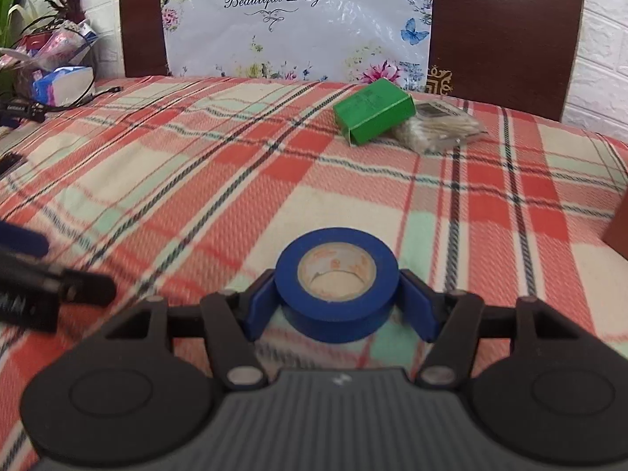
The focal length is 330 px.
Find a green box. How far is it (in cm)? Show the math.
Position in the image: (380, 106)
Edges: (341, 128), (404, 92)
Size in the image = √((404 - 341)² + (128 - 92)²) = 73 px
Actual size ≈ 6.3 cm
Distance from the camera = focal length × actual size / size in the image = 330 × 6.3 / 73 = 28.5 cm
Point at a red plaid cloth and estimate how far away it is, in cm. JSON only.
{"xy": [175, 187], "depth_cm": 22.0}
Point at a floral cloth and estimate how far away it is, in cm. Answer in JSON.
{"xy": [329, 1], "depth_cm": 39.3}
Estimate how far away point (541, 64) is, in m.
0.35
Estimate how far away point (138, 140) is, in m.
0.29
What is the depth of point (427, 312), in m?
0.10
